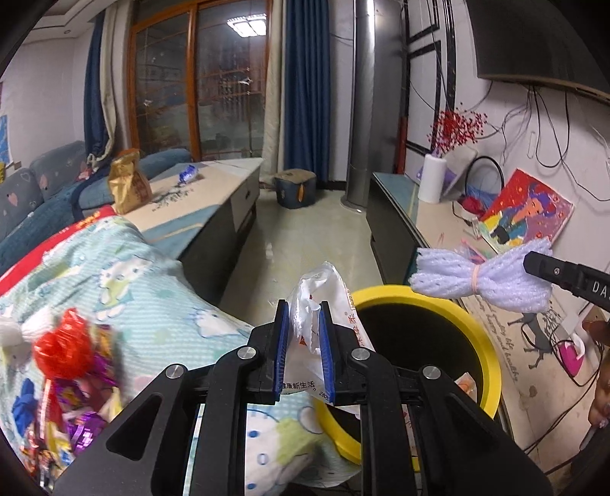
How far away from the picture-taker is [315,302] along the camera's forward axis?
0.120m

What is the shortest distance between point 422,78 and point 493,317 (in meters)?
1.548

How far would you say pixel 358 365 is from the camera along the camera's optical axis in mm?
70

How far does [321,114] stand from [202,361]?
76.29 inches

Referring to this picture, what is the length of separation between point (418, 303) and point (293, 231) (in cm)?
122.2

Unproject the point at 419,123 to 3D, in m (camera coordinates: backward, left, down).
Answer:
(-1.299, -0.802, -0.877)

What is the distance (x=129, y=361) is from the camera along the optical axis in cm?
16.2

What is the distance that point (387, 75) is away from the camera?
1.225 m

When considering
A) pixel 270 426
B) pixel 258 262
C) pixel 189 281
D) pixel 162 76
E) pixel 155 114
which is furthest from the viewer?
pixel 155 114

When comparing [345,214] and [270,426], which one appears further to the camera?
[345,214]

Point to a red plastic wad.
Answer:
(65, 347)

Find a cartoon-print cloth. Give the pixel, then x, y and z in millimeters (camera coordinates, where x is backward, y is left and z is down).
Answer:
(152,290), at (-241, 185, 49)

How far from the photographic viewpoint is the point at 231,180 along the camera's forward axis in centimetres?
109.2

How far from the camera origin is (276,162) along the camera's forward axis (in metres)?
1.889

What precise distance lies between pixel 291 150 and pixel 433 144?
44.93 inches

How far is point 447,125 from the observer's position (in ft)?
2.353

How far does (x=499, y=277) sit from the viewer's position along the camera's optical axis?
151mm

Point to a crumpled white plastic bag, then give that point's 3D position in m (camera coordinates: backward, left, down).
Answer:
[307,323], at (-0.111, -0.002, 0.036)

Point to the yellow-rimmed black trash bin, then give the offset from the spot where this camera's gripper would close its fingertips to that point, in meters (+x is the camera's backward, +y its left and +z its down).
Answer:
(489,358), offset (-0.085, -0.251, 0.111)

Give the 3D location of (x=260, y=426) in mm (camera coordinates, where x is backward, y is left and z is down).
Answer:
(-135, 32, 130)

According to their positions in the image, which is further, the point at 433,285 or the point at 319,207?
the point at 319,207
